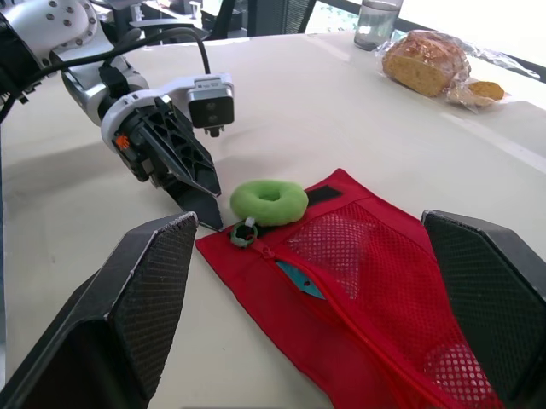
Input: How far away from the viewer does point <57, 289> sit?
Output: Close to 0.242 m.
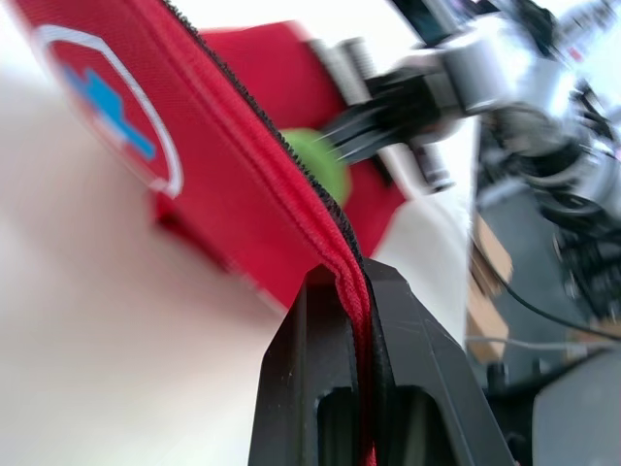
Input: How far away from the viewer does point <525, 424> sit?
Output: Close to 0.355 m.
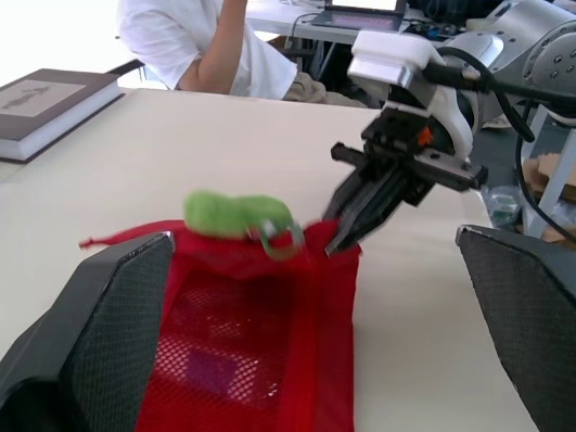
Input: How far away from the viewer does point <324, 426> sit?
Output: Close to 0.269 m.
